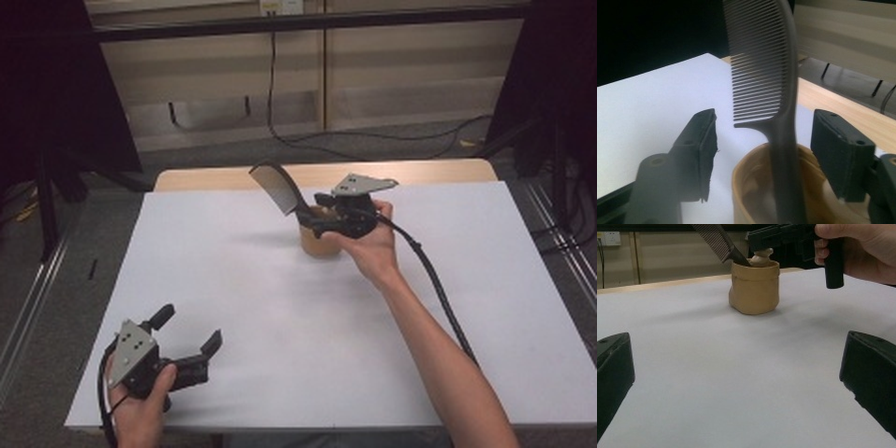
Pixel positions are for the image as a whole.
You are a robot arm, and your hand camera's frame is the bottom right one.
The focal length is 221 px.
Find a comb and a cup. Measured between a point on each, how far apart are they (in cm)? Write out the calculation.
Comb: pixel (713, 232), depth ≈ 32.2 cm
Cup: pixel (755, 286), depth ≈ 33.5 cm
Difference across the image ≈ 10.0 cm
Depth difference = 33.5 - 32.2 = 1.3 cm
Straight-line distance = sqrt(difference across the image^2 + depth difference^2) = sqrt(10.0^2 + 1.3^2) = 10.1 cm
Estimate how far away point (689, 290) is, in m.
0.442
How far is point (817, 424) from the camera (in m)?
0.182
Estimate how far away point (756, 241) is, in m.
0.303
